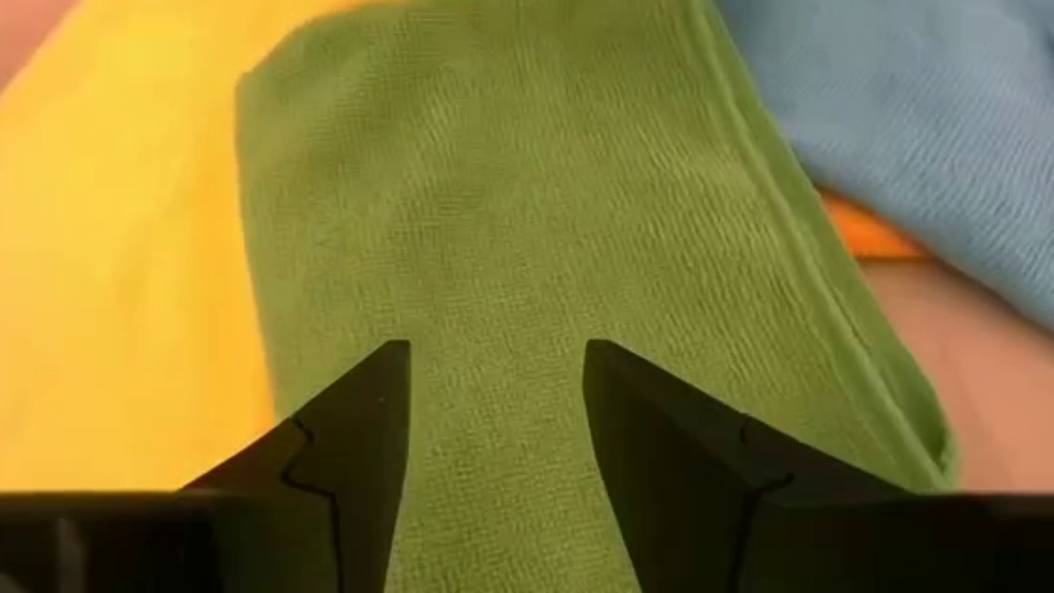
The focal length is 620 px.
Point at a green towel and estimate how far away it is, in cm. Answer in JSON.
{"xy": [526, 190], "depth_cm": 17.3}
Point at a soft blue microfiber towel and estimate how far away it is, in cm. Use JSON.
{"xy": [889, 10], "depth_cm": 17.0}
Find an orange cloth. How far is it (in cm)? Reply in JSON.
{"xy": [60, 346], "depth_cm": 19.7}
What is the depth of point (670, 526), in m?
0.076
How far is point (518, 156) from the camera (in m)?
0.176
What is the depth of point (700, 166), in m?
0.162
